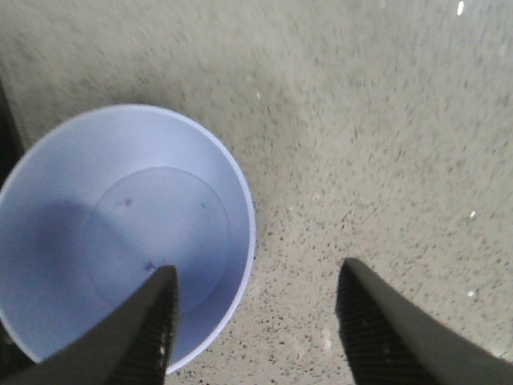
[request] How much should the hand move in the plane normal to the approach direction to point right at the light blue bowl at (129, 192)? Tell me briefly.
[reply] Move the gripper 88 millimeters left and 30 millimeters down.
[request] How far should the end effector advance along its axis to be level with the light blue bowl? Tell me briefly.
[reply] 156 millimeters from the fingertips.
